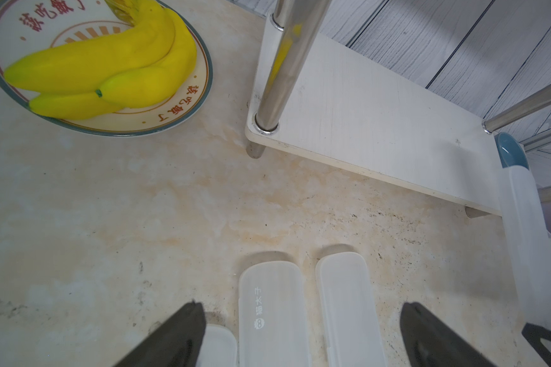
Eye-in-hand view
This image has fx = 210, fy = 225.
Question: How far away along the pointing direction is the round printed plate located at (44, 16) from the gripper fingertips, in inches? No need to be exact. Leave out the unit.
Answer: 9

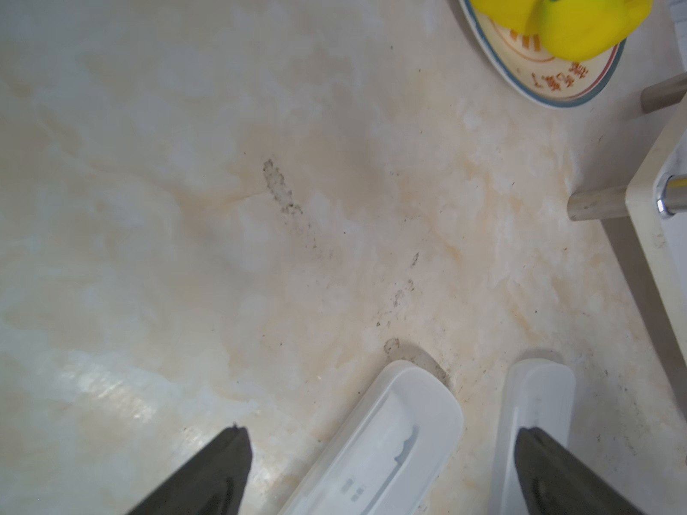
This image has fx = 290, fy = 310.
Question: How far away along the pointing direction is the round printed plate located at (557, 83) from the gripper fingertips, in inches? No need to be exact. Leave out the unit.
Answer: 8

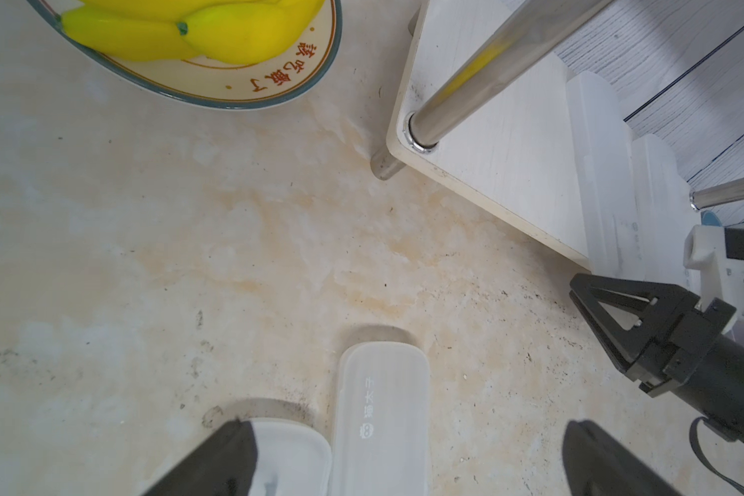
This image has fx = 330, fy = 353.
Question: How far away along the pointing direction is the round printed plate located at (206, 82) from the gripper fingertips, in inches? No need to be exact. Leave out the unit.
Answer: 7

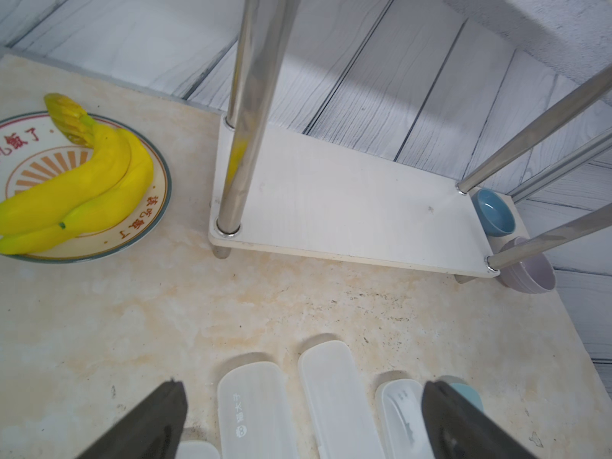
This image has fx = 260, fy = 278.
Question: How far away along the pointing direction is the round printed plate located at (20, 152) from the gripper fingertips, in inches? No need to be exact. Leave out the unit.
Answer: 10

